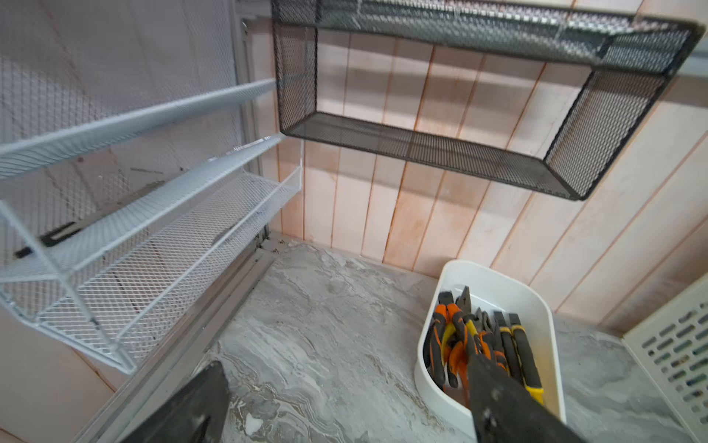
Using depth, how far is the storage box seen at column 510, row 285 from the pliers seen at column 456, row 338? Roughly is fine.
15 cm.

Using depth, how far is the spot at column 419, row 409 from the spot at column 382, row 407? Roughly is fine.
5 cm.

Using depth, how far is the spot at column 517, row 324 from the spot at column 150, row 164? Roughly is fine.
55 cm.

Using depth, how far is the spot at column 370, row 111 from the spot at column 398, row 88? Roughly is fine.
5 cm.

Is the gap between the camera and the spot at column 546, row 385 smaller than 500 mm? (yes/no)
Yes.

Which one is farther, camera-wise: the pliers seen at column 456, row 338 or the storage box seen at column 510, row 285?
The storage box.

